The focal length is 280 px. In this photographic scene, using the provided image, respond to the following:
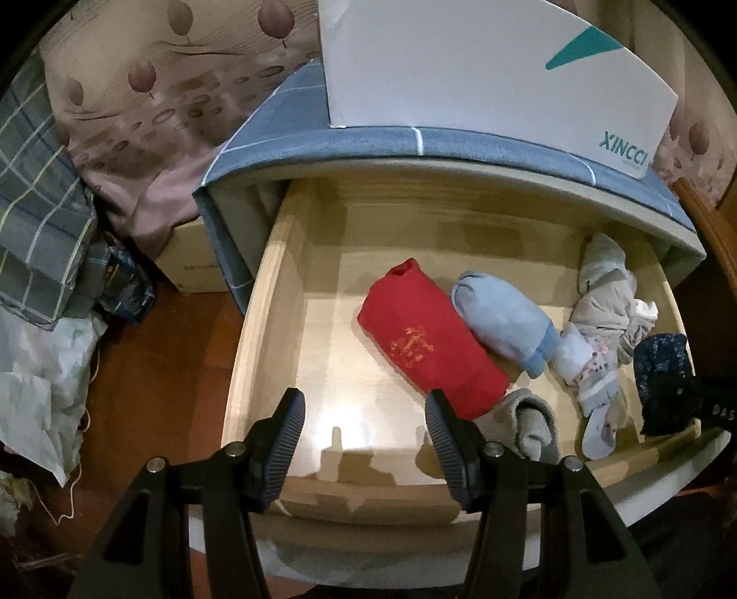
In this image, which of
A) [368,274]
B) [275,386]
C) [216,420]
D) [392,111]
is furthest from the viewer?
[216,420]

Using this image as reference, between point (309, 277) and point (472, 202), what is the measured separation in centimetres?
19.3

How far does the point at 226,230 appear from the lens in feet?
0.584

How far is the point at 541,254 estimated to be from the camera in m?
0.265

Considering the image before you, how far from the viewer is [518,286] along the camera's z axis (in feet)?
0.818

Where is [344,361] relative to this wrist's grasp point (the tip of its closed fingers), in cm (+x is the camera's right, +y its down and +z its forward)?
(-1.6, 0.0, 8.8)

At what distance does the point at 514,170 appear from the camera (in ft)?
0.422

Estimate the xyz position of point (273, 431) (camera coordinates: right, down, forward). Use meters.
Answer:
(-0.029, 0.036, 0.082)

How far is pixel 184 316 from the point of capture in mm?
621

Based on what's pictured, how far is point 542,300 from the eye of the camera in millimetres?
242

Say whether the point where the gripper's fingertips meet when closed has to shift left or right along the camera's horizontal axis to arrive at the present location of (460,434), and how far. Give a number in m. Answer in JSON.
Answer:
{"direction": "right", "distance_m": 0.030}

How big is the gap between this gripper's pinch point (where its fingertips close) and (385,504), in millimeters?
57

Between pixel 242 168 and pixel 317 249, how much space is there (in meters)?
0.142

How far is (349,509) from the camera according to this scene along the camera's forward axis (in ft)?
0.363

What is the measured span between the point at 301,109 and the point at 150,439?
719mm

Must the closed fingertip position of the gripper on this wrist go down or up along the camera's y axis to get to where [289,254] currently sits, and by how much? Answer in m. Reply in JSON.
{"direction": "up", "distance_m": 0.080}

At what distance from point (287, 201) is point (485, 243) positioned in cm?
19.9

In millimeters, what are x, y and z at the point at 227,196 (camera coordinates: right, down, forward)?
(-87, -77, 153)

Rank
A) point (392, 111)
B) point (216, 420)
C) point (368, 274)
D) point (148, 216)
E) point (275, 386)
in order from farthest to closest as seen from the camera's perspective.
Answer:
point (216, 420) → point (148, 216) → point (368, 274) → point (275, 386) → point (392, 111)

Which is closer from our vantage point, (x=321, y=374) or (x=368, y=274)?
(x=321, y=374)

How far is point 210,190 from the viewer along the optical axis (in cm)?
14.1

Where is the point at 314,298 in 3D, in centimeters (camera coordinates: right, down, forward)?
(-4.3, -1.6, 24.4)

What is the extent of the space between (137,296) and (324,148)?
0.722 m

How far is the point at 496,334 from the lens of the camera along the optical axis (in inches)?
7.35

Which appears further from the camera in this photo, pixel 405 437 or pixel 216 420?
pixel 216 420

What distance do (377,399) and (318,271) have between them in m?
0.127

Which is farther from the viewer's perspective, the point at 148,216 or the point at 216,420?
the point at 216,420
